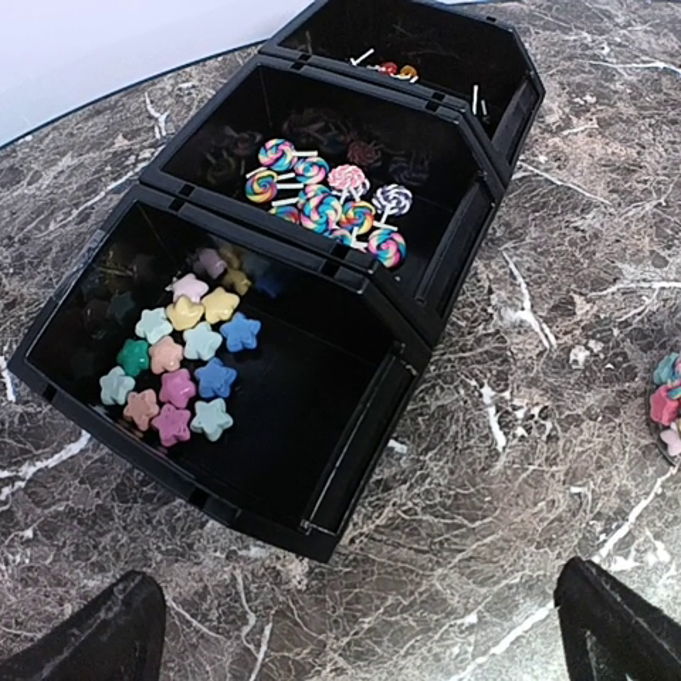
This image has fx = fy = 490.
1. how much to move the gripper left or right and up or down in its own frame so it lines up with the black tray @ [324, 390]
Left 1.9 centimetres and down 4.8 centimetres
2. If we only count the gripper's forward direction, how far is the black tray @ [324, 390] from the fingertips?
About 17.5 centimetres
